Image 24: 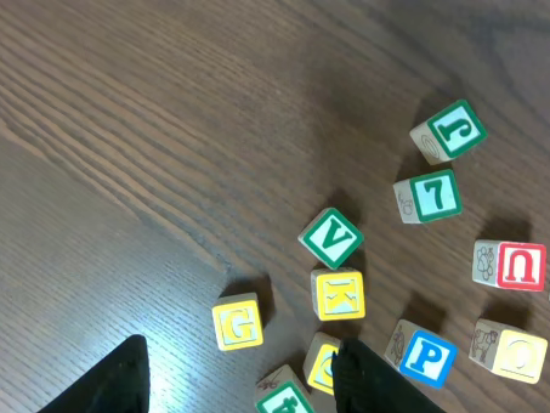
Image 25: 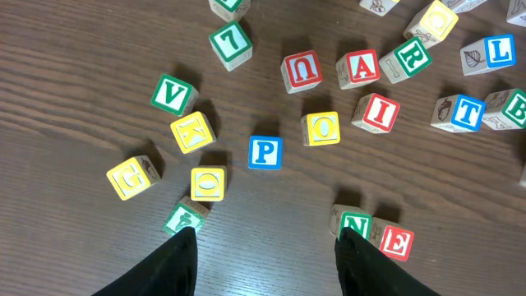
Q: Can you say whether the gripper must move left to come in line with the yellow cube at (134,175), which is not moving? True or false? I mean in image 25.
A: true
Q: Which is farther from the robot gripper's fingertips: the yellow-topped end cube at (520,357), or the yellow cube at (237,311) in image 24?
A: the yellow-topped end cube
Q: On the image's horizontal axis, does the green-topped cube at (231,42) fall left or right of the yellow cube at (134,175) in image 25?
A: right
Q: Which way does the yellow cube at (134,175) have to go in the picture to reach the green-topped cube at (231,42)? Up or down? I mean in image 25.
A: up
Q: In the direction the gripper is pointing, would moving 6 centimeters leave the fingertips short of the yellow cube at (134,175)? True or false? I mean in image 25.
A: true
